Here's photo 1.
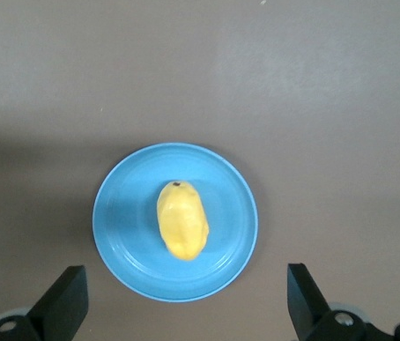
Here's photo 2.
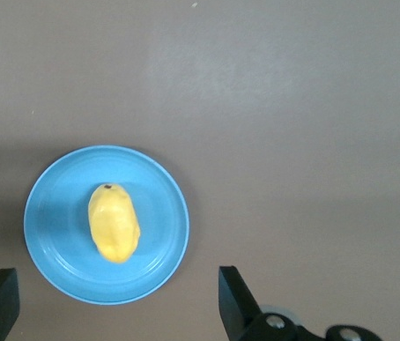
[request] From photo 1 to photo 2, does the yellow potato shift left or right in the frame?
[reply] left
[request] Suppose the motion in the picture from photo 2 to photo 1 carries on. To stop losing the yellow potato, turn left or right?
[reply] right
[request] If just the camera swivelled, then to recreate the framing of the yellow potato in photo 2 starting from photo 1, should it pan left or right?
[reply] right
